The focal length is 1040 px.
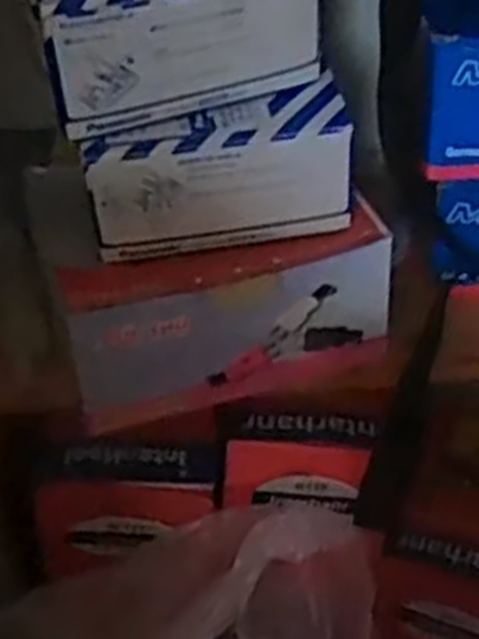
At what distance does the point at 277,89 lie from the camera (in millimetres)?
555

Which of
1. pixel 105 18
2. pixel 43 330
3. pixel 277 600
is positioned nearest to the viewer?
pixel 105 18

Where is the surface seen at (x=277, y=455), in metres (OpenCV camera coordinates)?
(0.026, 0.092, 0.705)

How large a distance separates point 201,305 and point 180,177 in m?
0.067

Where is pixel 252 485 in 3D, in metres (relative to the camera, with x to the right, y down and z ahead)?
(0.009, 0.112, 0.709)

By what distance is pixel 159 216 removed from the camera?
1.823 ft

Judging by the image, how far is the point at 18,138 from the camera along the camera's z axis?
27.23 inches

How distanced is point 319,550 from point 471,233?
0.221m

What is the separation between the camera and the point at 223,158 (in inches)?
20.94

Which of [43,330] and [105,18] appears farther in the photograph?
[43,330]

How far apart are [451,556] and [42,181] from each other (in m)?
0.395

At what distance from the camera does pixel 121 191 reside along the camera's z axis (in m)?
0.541

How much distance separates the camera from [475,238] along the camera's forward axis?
62.6 cm

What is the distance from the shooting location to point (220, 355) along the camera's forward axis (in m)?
0.573

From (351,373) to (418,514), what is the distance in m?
0.192

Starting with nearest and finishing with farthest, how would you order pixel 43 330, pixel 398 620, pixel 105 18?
pixel 105 18
pixel 43 330
pixel 398 620

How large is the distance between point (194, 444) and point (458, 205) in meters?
0.242

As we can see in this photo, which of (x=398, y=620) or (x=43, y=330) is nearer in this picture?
(x=43, y=330)

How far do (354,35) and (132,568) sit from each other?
14.75 inches

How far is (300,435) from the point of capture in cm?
69.9

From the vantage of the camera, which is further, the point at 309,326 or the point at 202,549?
the point at 202,549

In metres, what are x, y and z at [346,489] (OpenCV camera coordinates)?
(0.073, 0.116, 0.716)

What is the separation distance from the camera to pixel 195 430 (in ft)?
2.329
